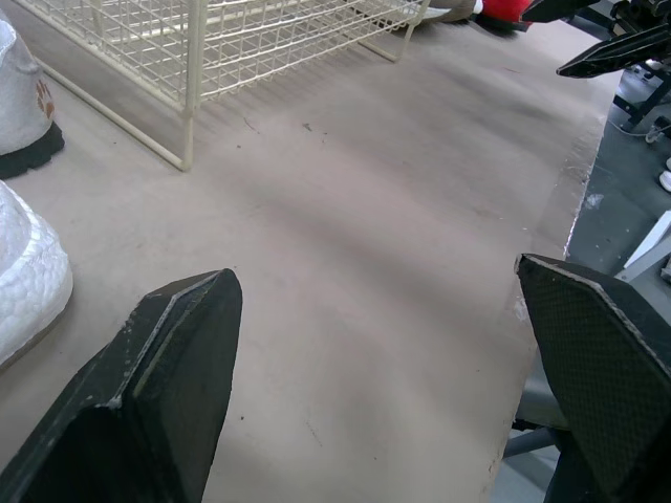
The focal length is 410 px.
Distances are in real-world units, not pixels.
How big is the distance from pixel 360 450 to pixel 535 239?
0.160 meters

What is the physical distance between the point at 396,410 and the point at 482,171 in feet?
0.583

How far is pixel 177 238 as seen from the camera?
162mm

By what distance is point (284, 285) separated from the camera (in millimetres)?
161

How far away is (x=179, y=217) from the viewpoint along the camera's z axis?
17.0 cm

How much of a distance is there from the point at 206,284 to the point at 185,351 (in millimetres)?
19

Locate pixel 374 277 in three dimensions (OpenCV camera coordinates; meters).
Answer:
(0.016, 0.011, 0.177)

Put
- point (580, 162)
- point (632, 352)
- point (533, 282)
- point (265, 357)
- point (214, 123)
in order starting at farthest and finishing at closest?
point (580, 162) → point (214, 123) → point (265, 357) → point (533, 282) → point (632, 352)

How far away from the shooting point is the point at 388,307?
0.550 feet

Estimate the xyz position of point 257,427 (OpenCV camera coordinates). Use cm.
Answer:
(-2.4, 5.3, 12.5)

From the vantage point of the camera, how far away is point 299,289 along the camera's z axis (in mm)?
161

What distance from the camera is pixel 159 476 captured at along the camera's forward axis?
6.0 cm

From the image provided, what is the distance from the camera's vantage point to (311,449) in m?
0.125

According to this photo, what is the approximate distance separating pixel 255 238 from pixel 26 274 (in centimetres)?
7.8

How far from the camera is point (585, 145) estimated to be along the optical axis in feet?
1.101

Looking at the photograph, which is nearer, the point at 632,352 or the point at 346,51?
the point at 632,352

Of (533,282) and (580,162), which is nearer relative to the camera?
(533,282)

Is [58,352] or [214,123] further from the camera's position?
[214,123]

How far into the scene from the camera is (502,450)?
0.467ft

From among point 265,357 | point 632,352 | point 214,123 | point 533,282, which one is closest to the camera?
point 632,352

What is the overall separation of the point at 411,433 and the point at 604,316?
86 millimetres

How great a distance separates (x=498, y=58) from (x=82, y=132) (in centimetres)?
39.5

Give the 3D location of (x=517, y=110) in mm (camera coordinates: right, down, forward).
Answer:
(150, -118, 346)
